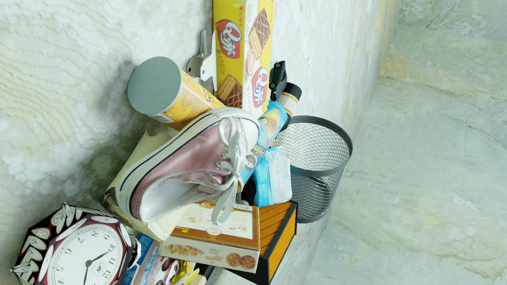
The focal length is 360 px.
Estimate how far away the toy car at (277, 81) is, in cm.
85.0
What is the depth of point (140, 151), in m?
0.45
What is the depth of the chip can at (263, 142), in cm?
78.0
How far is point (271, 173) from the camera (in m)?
0.83
